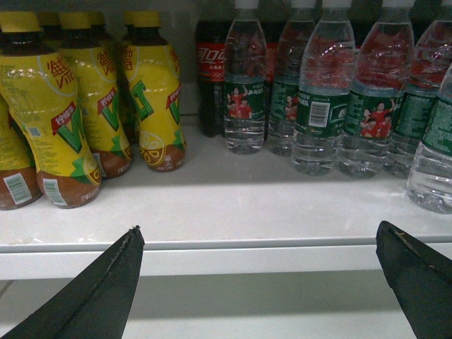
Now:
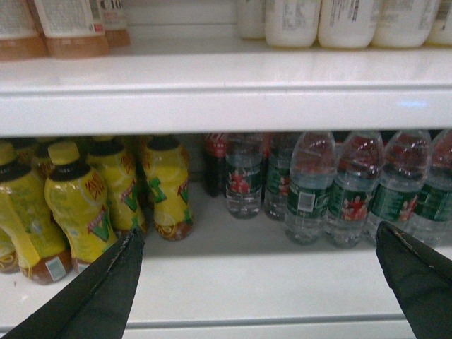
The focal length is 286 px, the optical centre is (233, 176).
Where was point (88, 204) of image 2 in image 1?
[52, 92]
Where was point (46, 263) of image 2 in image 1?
[5, 179]
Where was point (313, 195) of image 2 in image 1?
[327, 104]
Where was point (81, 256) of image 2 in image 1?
[46, 167]
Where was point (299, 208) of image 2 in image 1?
[310, 124]
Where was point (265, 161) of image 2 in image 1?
[269, 85]
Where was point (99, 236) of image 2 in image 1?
[69, 143]
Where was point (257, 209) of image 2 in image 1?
[259, 146]
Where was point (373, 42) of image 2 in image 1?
out of view
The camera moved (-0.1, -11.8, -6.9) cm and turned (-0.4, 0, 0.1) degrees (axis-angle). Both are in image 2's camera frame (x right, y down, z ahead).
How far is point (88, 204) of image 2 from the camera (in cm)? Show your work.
Same point in image 1: (52, 92)
Lens distortion: small
Without the rotation = (52, 92) rotated by (0.4, 0, -0.1) degrees = (51, 90)
Parallax in y = 90 − 204 = -114 px
Pixels from centre = 90 − 176 = -86 px
Depth = (focal length × move down − pixels from centre × move ahead) ÷ parallax = (286 × (-11.8) − (-86) × (-6.9)) ÷ (-114) = (-3374.8 − 593.4) ÷ (-114) = -3968.2 ÷ (-114) = 34.8 cm
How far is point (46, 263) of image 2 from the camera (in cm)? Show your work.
Same point in image 1: (5, 179)
Lens distortion: small
Without the rotation = (5, 179) rotated by (0.4, 0, -0.1) degrees = (5, 177)
Parallax in y = 177 − 263 = -86 px
Pixels from centre = 177 − 176 = 1 px
Depth = (focal length × move down − pixels from centre × move ahead) ÷ parallax = (286 × (-11.8) − 1 × (-6.9)) ÷ (-86) = (-3374.8 − (-6.9)) ÷ (-86) = -3367.9 ÷ (-86) = 39.2 cm
